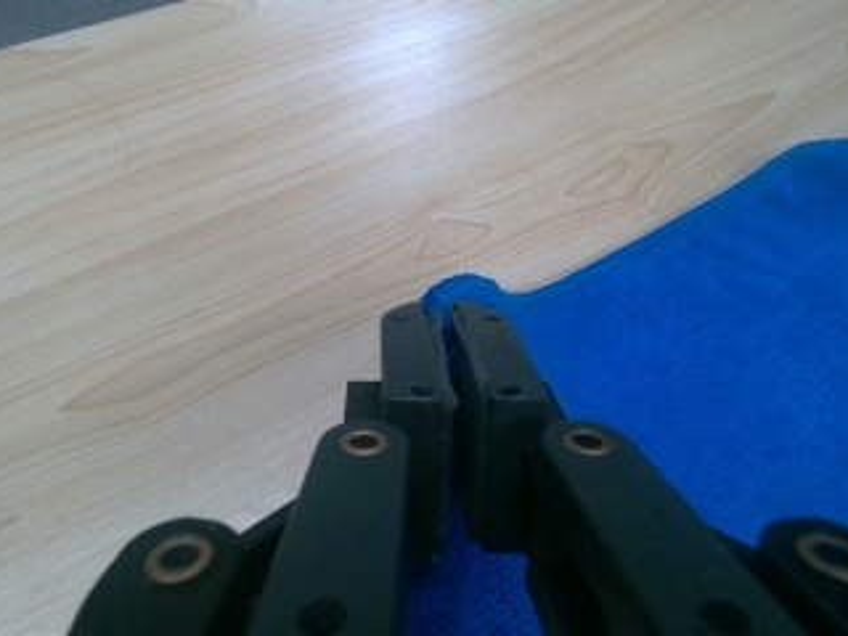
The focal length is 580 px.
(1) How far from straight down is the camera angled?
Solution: ~31°
